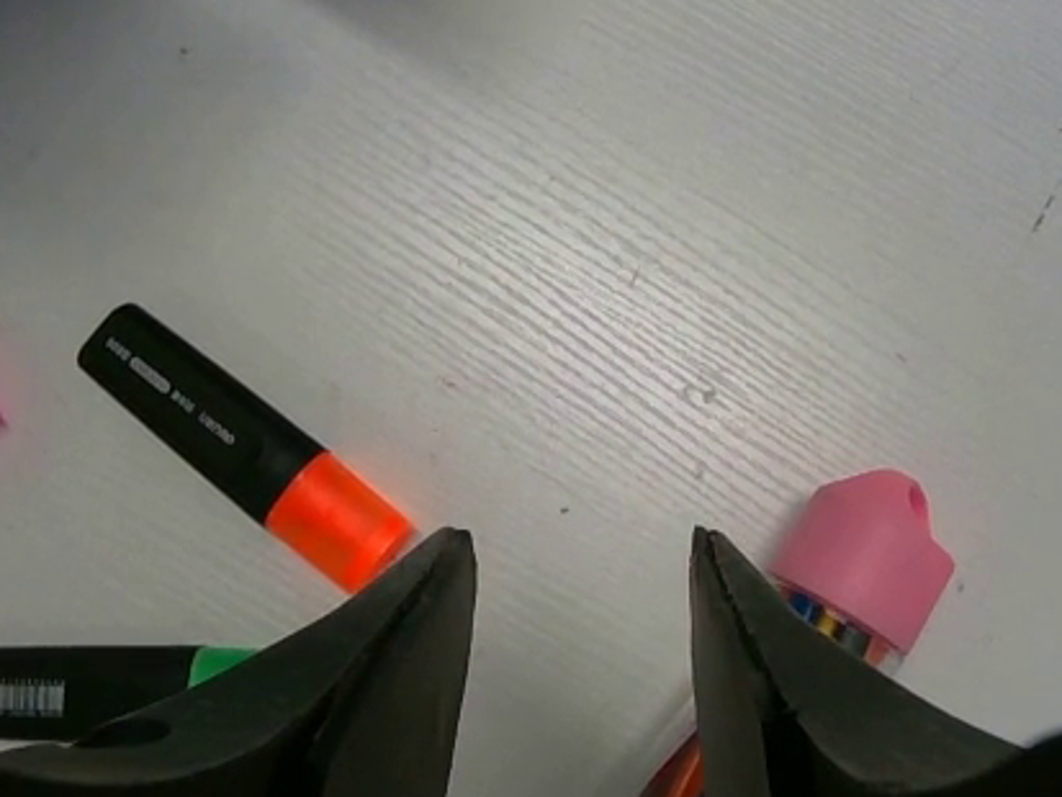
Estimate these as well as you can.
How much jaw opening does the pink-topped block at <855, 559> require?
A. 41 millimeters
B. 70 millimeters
A.
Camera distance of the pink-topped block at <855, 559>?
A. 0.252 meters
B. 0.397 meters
A.
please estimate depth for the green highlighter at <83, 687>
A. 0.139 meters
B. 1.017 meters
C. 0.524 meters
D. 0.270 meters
D.
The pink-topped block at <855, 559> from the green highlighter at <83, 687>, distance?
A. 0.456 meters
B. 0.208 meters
B.
